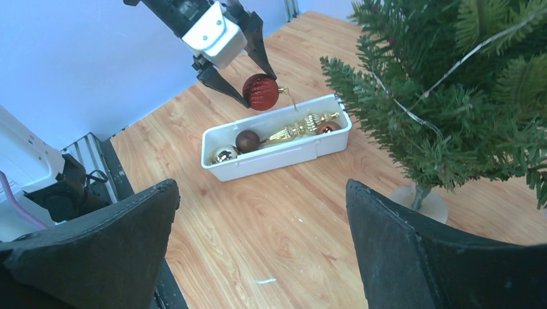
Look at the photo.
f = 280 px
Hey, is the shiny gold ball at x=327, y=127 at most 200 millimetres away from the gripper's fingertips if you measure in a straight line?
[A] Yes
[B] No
B
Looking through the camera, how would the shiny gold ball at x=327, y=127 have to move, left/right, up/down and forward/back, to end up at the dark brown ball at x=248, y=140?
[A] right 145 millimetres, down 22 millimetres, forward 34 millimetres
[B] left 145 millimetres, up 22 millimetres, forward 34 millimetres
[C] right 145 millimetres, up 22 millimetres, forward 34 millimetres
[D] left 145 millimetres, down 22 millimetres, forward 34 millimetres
D
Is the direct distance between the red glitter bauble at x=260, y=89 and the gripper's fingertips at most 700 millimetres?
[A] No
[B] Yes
B
